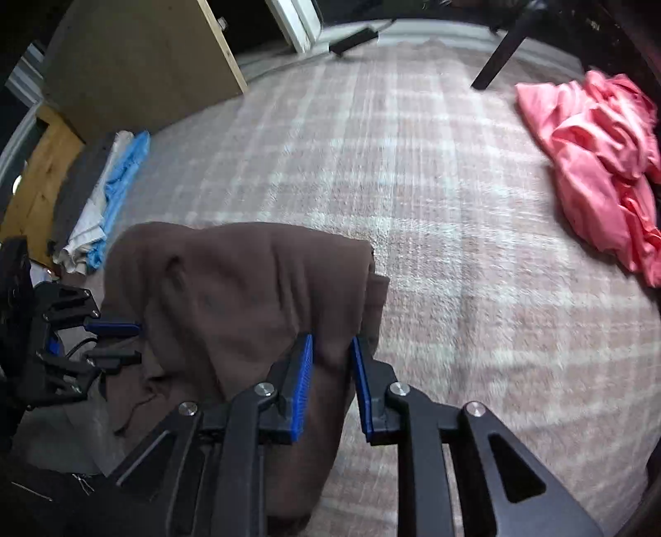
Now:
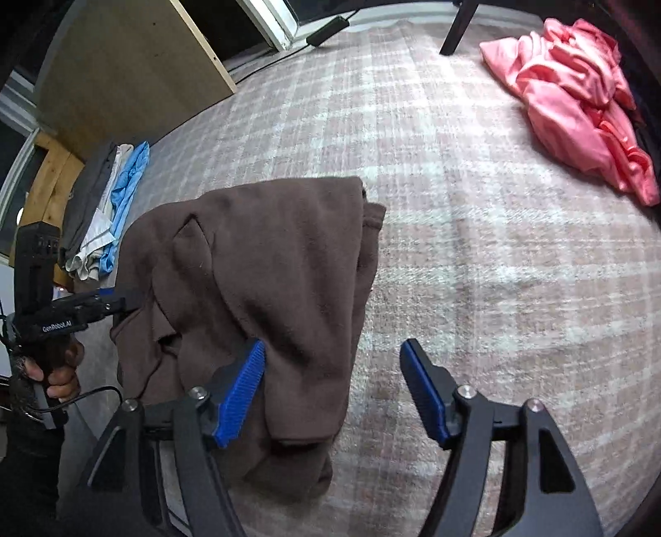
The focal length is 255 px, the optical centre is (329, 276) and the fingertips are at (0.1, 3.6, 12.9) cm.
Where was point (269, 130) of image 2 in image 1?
[276, 147]
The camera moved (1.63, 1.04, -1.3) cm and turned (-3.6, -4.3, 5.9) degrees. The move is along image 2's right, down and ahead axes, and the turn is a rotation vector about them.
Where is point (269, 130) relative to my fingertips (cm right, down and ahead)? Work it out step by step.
Same point in image 1: (276, 147)
Lens distortion: too large to triangulate
Depth ~ 25.5 cm
Right of the camera ~ -7.1 cm
Down from the camera ~ -17.0 cm
From the fingertips = (right, down, depth) - fingertips = (-7.1, -17.0, 25.5) - (0.1, 3.6, 12.9) = (-7.2, -20.6, 12.6) cm
Between the fingers? no
